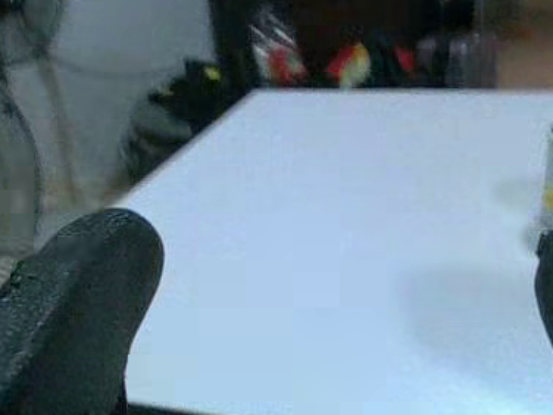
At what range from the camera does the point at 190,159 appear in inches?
27.42

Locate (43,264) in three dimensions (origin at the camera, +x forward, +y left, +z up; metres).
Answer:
(0.075, 0.029, -0.007)

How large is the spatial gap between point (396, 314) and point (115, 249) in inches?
13.03

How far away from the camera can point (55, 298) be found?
0.070 metres

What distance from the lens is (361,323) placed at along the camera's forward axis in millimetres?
388

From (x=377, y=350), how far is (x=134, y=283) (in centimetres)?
29.1

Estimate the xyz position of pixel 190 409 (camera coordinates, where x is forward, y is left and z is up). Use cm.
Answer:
(33.1, 4.7, -11.0)

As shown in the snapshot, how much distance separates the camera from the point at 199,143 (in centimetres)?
74.9

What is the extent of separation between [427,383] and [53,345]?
29.8cm

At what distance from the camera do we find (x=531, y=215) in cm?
49.4

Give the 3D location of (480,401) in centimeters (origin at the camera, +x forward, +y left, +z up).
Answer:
(31.5, -10.7, -10.2)

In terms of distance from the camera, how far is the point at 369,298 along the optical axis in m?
0.411

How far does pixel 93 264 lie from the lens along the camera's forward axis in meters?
0.078

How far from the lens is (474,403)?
0.313 m

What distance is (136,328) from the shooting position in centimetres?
9.3
